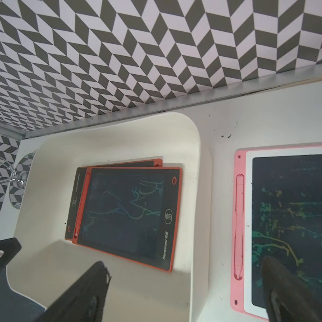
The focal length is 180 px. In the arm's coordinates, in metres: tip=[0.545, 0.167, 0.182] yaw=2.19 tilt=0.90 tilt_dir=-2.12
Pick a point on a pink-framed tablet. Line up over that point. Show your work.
Pink-framed tablet: at (319, 223)
Going straight down, the gripper lands at: (224, 249)
Gap right in the image ≈ 0.107 m
Gap up in the image ≈ 0.029 m
Image right, in the arm's axes = (cos(yaw), sin(yaw)) = (cos(2.19), sin(2.19)) = (-0.580, 0.814)
Image up, in the arm's axes = (-sin(yaw), cos(yaw)) = (-0.814, -0.580)
Move = gap right × image right + gap up × image up = 0.107 × (-0.580, 0.814) + 0.029 × (-0.814, -0.580) = (-0.086, 0.070) m
Target = tip + move = (0.545, 0.167) + (-0.086, 0.070) = (0.459, 0.237) m
Distance to move = √((-0.086)² + 0.070²) = 0.111 m
Lined up to begin with (within 0.02 m)? 0.111 ≥ 0.02, so no
